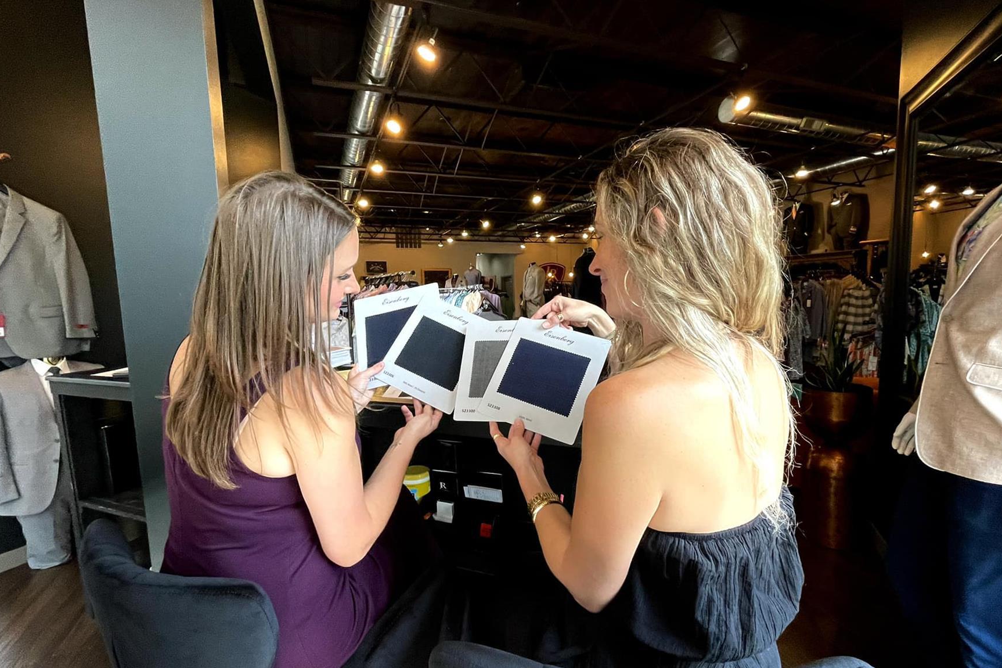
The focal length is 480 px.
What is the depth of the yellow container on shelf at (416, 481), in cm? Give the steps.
Edge pixels: (419, 465), (419, 502)
Real size ~ 12.1 cm
Size in the image = 502 - 465 = 37 px
Distance from the camera = focal length * real size / size in the image = 480 * 12.1 / 37 = 157.0 cm
